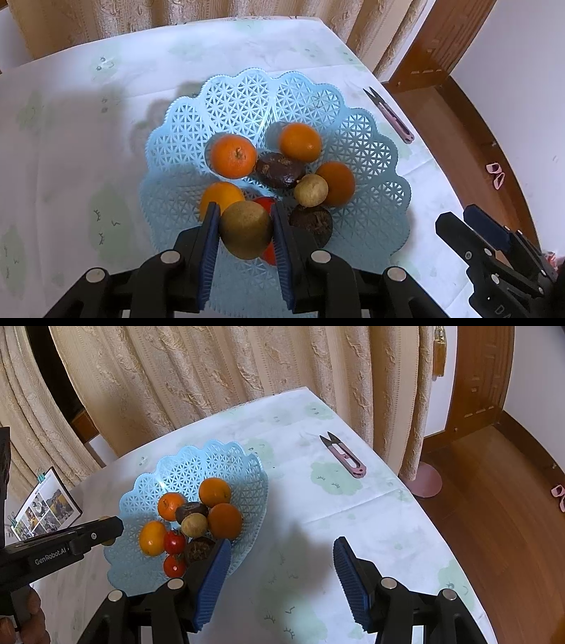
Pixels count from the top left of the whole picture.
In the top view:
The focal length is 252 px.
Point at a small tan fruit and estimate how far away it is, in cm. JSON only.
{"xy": [312, 189], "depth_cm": 18.9}
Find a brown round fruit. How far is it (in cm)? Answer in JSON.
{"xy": [245, 229], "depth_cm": 10.8}
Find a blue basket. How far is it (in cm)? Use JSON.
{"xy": [383, 210], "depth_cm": 19.1}
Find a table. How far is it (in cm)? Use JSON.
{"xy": [43, 161], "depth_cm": 20.6}
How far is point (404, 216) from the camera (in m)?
0.172
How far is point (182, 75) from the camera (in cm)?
29.4
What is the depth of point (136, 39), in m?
0.308
